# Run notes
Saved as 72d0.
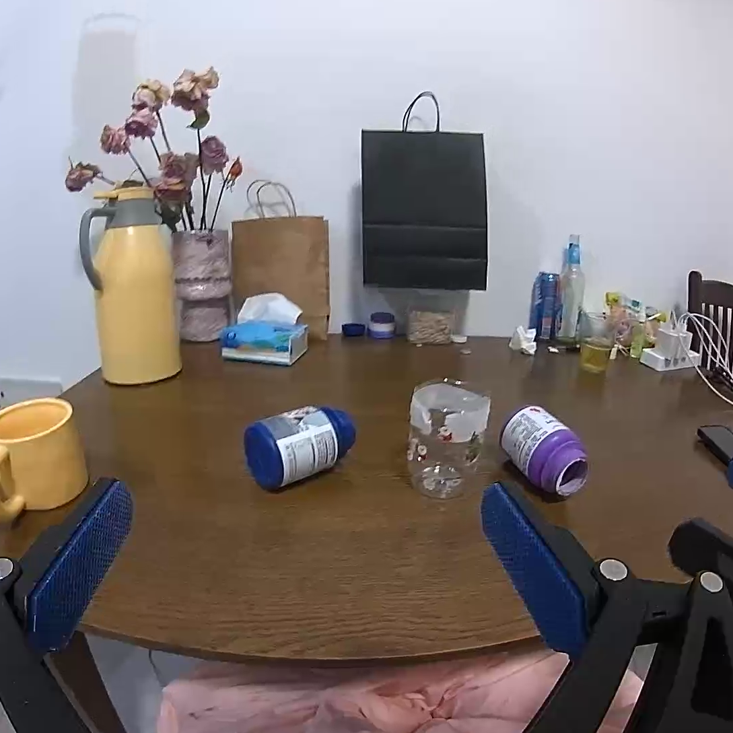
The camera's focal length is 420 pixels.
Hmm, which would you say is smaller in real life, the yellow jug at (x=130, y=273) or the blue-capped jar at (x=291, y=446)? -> blue-capped jar
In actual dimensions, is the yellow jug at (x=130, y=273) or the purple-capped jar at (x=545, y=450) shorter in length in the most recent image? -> purple-capped jar
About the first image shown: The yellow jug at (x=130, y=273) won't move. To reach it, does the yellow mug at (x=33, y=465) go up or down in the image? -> up
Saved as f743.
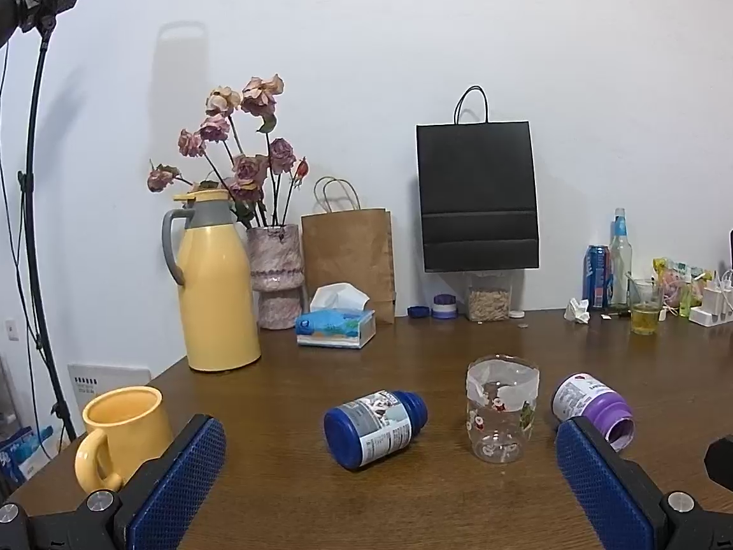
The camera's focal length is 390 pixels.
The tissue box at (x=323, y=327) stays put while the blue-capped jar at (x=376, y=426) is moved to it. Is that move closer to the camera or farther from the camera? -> farther
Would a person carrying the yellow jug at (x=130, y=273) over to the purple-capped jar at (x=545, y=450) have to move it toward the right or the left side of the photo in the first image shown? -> right
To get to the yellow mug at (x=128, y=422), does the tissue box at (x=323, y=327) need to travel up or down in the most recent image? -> down
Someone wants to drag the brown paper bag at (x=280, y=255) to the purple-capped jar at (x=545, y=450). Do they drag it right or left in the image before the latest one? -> right
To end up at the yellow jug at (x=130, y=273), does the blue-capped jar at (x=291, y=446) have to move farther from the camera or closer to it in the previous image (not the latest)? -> farther
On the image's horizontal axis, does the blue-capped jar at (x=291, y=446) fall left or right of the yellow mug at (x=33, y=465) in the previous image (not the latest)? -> right
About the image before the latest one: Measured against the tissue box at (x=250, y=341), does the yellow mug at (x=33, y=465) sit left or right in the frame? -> left
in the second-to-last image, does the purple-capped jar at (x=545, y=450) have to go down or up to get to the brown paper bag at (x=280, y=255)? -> up
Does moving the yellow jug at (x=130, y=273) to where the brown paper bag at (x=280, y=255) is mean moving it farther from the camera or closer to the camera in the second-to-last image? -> farther
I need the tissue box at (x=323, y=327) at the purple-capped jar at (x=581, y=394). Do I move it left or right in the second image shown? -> right
